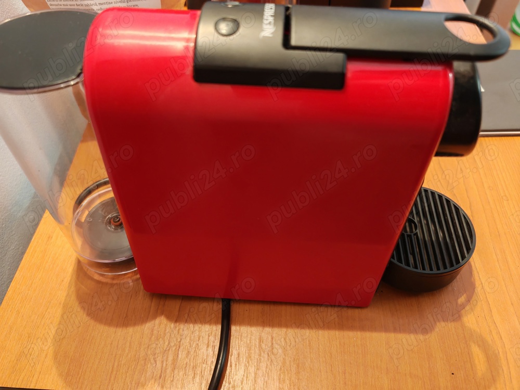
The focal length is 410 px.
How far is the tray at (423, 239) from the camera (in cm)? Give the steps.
Edges: (447, 196), (406, 291)
Actual size ~ 8.2 cm
Apparent size = sqrt((447 - 406)**2 + (291 - 196)**2) = 103 px
Distance = focal length * actual size / apparent size = 410 * 8.2 / 103 = 32.6 cm
